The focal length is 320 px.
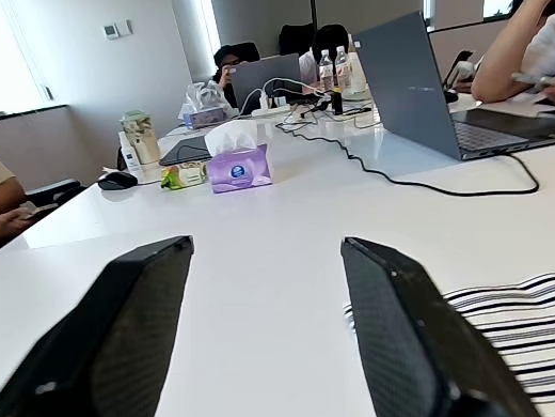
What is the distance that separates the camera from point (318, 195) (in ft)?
1.69

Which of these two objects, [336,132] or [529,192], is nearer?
[529,192]

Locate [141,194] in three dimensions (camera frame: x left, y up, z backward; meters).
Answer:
(0.302, 0.031, -0.720)

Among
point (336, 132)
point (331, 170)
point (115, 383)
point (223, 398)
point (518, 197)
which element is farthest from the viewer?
point (336, 132)

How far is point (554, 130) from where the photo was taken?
0.55 metres

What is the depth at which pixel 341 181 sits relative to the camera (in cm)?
54.9

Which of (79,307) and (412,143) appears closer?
(79,307)

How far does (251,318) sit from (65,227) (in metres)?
0.51

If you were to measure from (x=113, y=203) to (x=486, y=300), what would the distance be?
2.271 feet

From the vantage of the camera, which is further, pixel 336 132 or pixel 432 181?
pixel 336 132

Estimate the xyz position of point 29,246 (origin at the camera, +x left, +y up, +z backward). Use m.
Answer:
(0.439, -0.068, -0.569)

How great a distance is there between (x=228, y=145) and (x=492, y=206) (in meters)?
0.44

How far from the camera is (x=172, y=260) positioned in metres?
0.09

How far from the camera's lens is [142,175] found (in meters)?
0.85

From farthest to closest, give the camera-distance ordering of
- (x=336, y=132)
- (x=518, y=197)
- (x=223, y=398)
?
1. (x=336, y=132)
2. (x=518, y=197)
3. (x=223, y=398)

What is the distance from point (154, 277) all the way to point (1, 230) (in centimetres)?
128.7

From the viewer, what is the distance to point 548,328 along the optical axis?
0.723ft

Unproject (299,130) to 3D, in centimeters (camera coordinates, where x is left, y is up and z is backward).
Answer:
(-6.5, 22.9, -98.1)

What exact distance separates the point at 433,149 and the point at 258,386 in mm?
521

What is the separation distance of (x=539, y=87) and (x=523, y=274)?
2.522 ft

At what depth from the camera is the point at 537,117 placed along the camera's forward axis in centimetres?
64.5

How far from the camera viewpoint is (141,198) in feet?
2.28

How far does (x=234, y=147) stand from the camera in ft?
2.07
